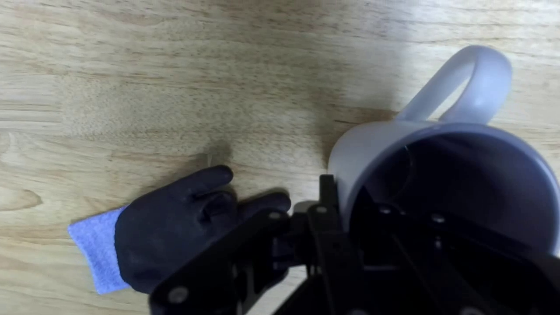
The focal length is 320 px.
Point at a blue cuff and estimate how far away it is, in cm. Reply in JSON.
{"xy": [92, 231], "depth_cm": 28.2}
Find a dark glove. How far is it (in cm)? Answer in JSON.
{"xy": [177, 219], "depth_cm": 26.0}
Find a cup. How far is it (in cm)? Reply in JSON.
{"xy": [446, 165], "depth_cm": 22.3}
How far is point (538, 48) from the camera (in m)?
0.231
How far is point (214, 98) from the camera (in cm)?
25.5
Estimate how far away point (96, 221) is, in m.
0.281
